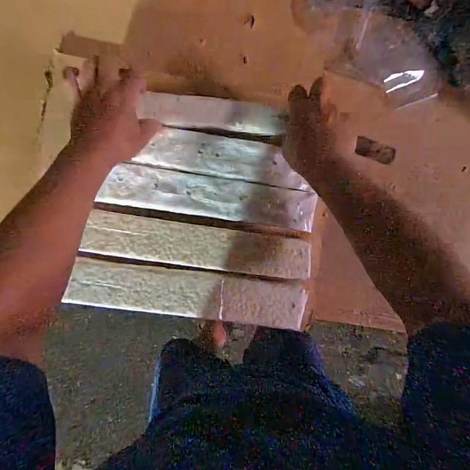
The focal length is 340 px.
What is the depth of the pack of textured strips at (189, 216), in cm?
50.8
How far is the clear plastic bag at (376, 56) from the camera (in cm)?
55.7
